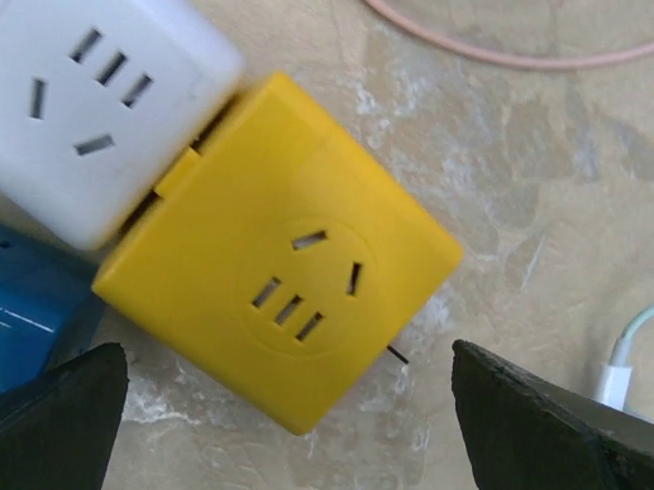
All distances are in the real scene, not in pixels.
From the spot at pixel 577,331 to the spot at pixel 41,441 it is 17.5 cm.
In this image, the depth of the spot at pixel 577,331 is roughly 19.8 cm.
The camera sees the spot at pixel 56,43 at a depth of 10.4 cm.
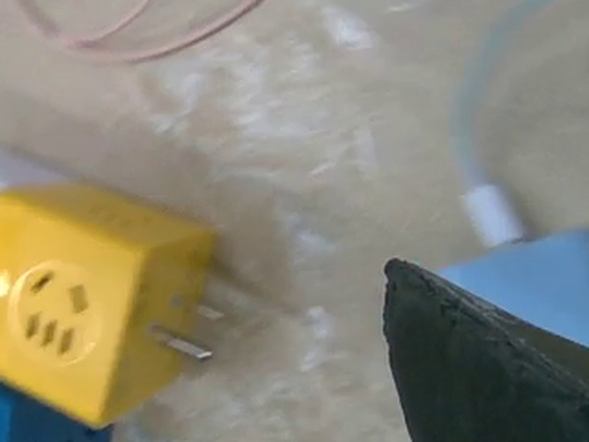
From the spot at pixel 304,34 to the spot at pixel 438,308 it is 16.6 cm.
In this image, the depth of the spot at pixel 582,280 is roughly 21.5 cm.
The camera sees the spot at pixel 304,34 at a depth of 27.1 cm.
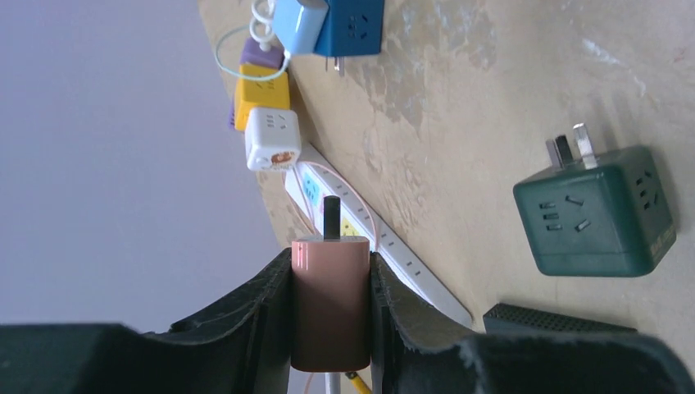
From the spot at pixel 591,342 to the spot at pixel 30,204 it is 66.7 cm.
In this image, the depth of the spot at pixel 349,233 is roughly 41.0 cm.
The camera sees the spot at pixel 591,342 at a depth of 3.3 cm.
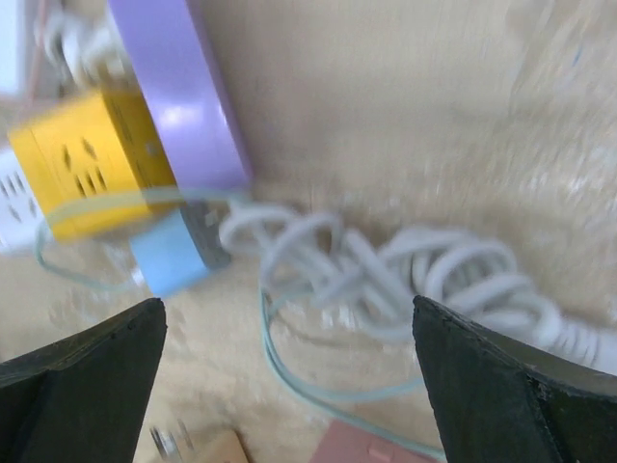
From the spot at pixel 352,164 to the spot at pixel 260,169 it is 5.2 cm.
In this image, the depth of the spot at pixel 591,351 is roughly 17.4 cm.
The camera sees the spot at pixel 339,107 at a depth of 21.2 cm.
